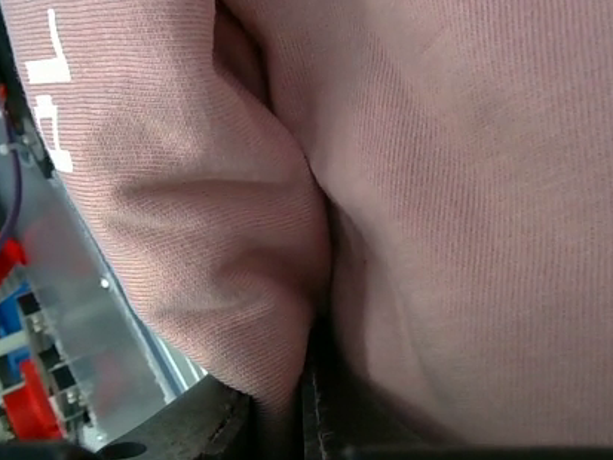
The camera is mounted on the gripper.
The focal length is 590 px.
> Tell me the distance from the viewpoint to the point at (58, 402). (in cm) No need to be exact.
80 centimeters
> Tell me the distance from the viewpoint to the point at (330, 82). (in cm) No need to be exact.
11 centimeters
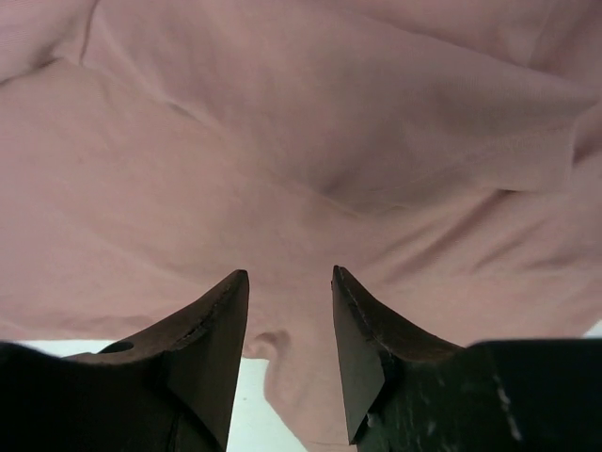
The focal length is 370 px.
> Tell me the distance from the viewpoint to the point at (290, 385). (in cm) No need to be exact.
25 centimeters
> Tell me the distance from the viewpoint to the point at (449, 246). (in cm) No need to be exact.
18 centimeters
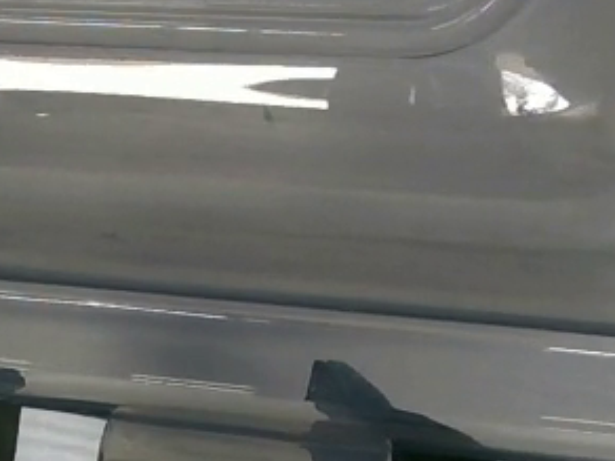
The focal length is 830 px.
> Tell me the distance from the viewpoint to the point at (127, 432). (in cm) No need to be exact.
11 centimeters
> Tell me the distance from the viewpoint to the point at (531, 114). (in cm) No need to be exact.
19 centimeters
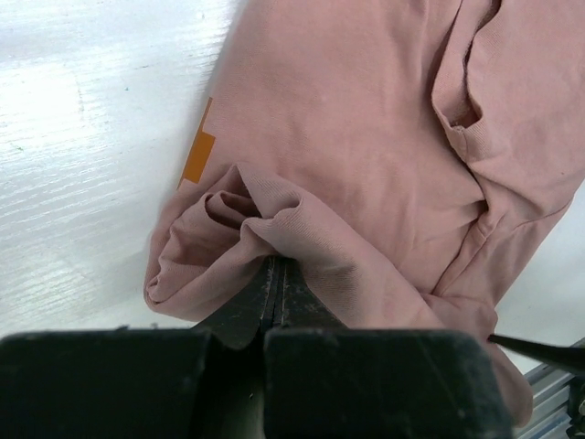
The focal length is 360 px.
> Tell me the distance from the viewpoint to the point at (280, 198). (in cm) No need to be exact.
14 centimeters
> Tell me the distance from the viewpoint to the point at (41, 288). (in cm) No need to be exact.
15 centimeters
